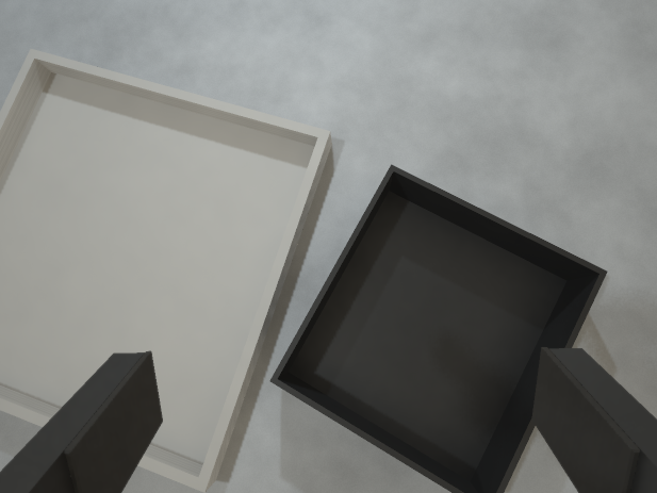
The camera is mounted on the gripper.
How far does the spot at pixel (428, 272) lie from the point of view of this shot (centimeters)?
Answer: 33.3 centimeters
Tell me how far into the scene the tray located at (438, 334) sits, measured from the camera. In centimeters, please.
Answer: 32.4 centimeters
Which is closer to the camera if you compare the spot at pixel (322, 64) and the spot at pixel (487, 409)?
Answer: the spot at pixel (487, 409)
